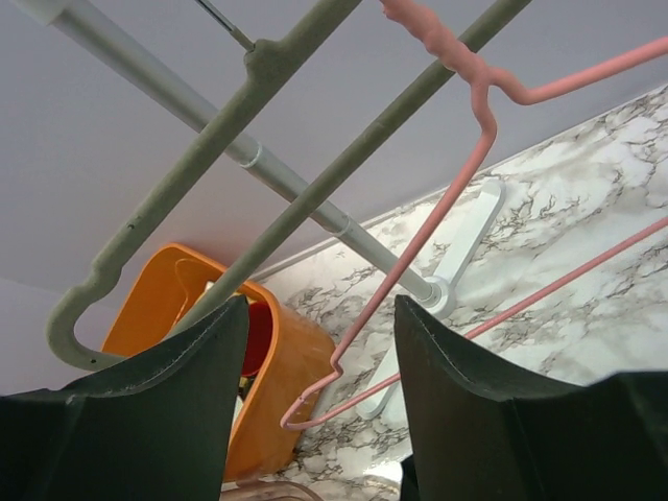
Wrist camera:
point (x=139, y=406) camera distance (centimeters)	6.7
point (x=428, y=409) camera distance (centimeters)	9.6
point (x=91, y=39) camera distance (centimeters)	20.0
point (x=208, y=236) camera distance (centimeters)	71.8
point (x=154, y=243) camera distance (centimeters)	72.0
